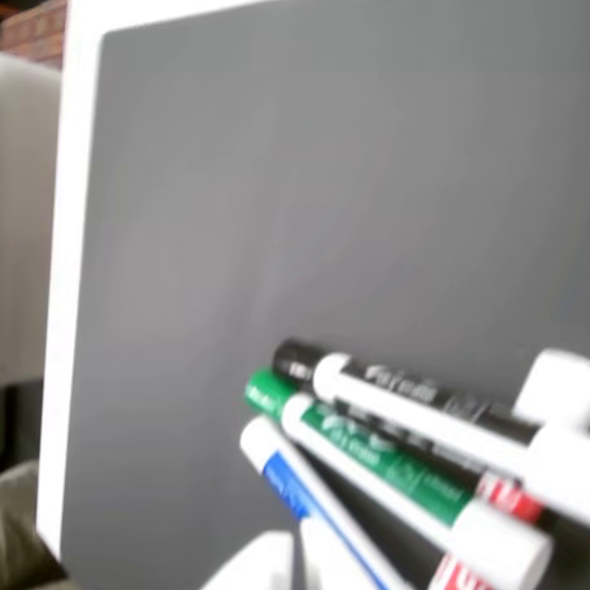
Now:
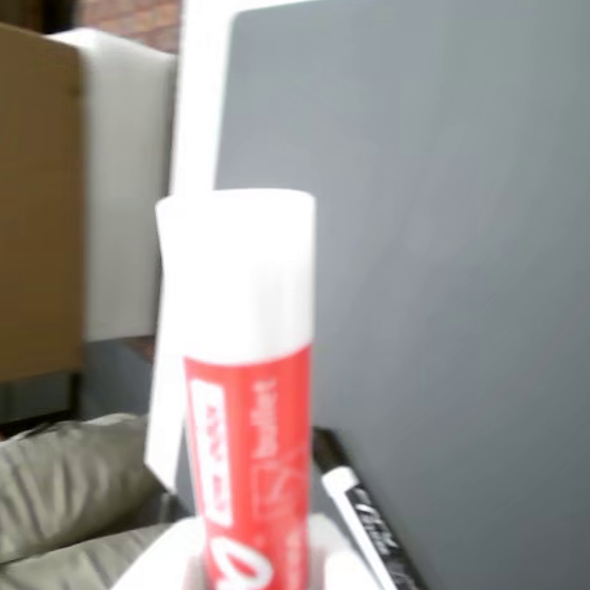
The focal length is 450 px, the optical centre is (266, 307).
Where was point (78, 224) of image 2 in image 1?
out of view
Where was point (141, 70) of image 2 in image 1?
[46, 95]
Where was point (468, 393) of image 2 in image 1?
hidden
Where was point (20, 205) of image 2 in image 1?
out of view
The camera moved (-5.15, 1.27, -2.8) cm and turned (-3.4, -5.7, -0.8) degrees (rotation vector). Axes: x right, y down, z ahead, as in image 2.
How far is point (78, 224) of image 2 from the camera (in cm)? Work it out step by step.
In image 1: out of view, so can't triangulate
Estimated depth ≈ 65.2 cm
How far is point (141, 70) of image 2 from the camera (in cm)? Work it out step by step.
In image 1: (46, 95)
Lens distortion: small
Without the rotation = (46, 95) rotated by (3.4, 5.7, 0.8) degrees = (97, 69)
Disparity in x = 97 - 141 = -44 px
Pixels from centre = 97 - 266 = -169 px
Depth = (focal length × move right - pixels from centre × move ahead) / disparity = (450 × (-5.15) - (-169) × (-2.8)) / (-44) = (-2317.5 - 473.2) / (-44) = -2790.7 / (-44) = 63.4 cm
